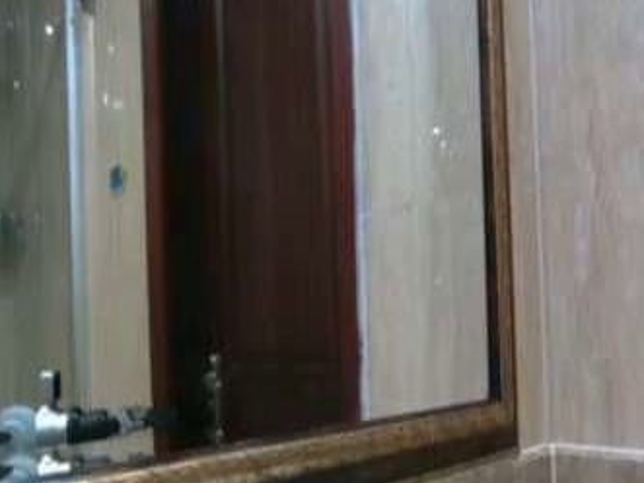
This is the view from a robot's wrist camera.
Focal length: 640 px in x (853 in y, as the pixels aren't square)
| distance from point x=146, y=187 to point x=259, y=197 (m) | 0.3 |
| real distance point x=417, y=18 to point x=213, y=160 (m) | 0.7 |
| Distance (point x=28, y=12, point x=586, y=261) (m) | 1.9 |
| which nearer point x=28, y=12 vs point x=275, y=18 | point x=275, y=18 |
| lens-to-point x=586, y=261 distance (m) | 0.8 |
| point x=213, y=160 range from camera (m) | 1.6 |
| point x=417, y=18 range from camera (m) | 1.0 |
